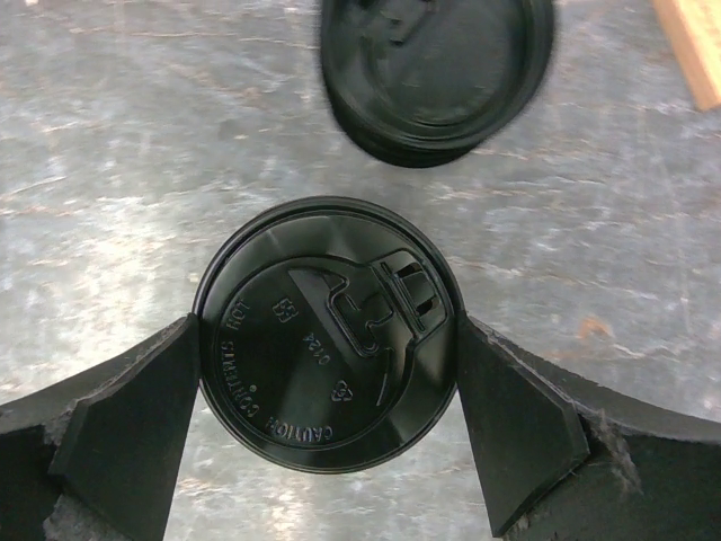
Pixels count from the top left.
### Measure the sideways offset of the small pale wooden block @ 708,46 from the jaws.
right 19.0 cm

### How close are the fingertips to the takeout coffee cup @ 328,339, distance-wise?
~0.6 cm

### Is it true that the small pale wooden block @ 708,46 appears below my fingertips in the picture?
no

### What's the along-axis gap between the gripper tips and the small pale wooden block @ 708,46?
~16.0 cm

